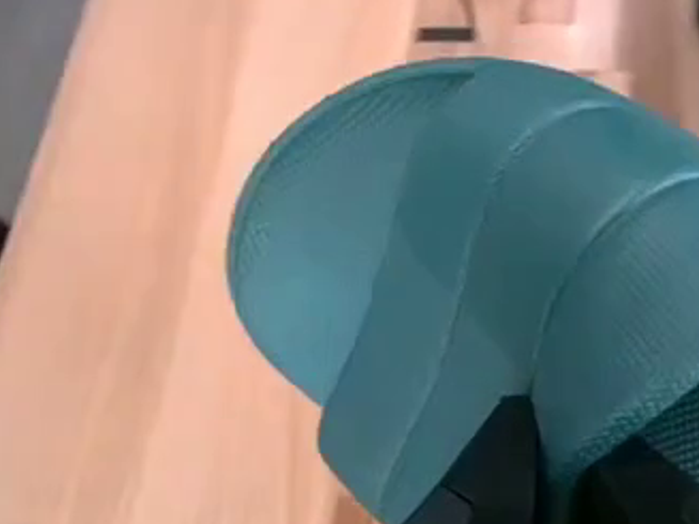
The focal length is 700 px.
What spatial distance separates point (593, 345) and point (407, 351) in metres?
0.046

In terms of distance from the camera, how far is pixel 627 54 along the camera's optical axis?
1.670 ft

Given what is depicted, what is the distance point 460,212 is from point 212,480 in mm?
241

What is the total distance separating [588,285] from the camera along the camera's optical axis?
95 mm

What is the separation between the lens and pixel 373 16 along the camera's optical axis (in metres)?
0.395

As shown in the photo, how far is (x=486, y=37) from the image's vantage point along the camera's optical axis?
0.551 m

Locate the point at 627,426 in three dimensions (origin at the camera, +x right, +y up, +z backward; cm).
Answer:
(3.4, -2.0, -8.0)

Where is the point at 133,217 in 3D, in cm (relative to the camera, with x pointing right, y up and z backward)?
(-10.8, 2.2, -38.9)

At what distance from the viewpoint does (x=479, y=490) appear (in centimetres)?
7.1

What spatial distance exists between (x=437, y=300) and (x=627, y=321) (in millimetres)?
44

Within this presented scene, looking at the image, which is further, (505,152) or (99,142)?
(99,142)

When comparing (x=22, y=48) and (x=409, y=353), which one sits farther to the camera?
(x=22, y=48)

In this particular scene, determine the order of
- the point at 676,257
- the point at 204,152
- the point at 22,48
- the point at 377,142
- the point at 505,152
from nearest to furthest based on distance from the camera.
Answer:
the point at 676,257 < the point at 505,152 < the point at 377,142 < the point at 204,152 < the point at 22,48

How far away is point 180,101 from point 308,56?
74 millimetres

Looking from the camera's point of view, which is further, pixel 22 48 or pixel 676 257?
pixel 22 48

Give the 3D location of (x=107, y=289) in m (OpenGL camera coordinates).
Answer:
(-0.117, -0.015, -0.377)

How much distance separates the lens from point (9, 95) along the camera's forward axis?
1689 millimetres

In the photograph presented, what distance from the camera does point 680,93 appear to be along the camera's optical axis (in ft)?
1.587

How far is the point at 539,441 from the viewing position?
0.086 meters

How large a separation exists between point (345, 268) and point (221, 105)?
277 mm

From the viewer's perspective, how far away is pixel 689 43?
497mm

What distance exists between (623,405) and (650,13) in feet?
1.720

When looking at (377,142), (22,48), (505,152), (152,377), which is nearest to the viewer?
(505,152)
